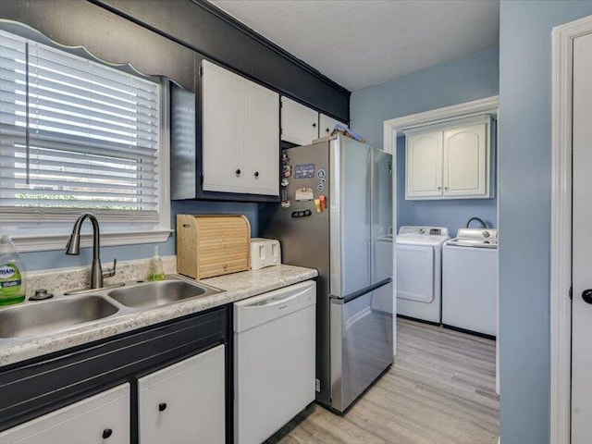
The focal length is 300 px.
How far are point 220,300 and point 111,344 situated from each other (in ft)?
1.51

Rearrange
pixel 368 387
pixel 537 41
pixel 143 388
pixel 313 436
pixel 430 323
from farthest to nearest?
1. pixel 430 323
2. pixel 368 387
3. pixel 313 436
4. pixel 537 41
5. pixel 143 388

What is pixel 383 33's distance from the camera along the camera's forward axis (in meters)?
2.10

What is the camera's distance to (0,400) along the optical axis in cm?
84

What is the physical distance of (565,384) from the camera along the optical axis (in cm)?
131

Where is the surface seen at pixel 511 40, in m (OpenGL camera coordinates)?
(1.04, 0.87, -1.43)

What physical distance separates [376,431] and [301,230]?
4.33 feet

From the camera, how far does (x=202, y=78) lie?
1719mm

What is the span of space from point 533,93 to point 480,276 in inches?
87.1

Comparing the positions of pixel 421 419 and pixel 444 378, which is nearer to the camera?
pixel 421 419

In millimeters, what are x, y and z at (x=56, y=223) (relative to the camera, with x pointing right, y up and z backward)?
(-1203, -7, -1491)

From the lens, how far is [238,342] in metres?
1.45

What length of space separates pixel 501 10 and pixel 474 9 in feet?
1.63

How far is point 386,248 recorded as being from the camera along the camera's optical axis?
7.87 feet

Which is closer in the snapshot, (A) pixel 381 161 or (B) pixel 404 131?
(A) pixel 381 161

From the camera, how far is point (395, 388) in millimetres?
2229

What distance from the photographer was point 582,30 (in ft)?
4.16

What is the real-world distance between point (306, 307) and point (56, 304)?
127cm

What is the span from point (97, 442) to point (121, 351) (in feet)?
0.98

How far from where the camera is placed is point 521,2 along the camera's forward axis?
140cm

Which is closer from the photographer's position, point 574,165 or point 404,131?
point 574,165

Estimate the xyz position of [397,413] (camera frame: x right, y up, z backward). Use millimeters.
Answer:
(664, -1259, -1944)

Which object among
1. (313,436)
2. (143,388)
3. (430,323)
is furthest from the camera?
(430,323)
